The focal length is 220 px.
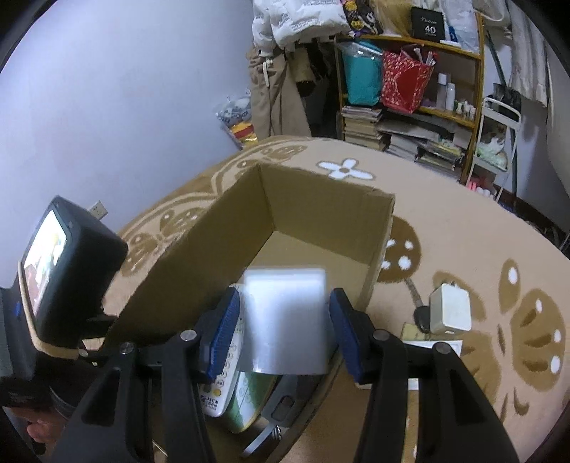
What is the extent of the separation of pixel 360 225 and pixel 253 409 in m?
0.201

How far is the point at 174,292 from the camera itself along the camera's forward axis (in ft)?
0.560

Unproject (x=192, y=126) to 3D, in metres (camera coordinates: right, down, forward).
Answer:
(-0.503, -0.609, 1.029)

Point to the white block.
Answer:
(287, 321)

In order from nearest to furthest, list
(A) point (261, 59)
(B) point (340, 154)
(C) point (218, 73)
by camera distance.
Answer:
1. (B) point (340, 154)
2. (A) point (261, 59)
3. (C) point (218, 73)

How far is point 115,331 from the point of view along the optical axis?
0.120 m

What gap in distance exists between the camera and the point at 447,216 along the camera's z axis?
0.273 meters

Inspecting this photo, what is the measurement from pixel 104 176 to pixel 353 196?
1.176 meters

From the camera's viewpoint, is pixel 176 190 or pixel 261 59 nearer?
pixel 176 190

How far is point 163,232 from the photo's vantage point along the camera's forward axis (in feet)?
1.193

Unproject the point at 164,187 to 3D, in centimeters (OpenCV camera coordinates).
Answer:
(-67.0, -27.9, 108.9)

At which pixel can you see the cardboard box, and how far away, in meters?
(321, 214), 0.227 meters

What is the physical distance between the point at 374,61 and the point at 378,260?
0.941 m

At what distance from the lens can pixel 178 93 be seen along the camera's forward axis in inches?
34.56

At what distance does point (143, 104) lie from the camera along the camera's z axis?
78.2 cm

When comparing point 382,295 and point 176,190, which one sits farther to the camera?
point 176,190

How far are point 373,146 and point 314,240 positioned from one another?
3.076 feet

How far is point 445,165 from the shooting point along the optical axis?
31.55 inches

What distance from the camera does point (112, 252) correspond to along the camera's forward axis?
71mm
